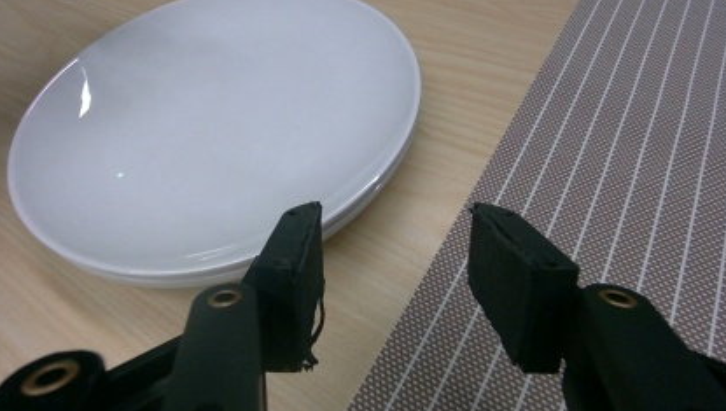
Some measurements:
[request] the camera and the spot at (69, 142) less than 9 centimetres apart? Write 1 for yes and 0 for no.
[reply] 0
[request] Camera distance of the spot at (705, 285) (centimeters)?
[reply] 15.0
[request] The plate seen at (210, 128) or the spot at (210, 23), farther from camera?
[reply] spot at (210, 23)
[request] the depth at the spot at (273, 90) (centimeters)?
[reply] 22.7
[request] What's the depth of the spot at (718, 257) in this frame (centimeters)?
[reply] 15.5
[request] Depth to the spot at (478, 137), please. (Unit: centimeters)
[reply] 20.3
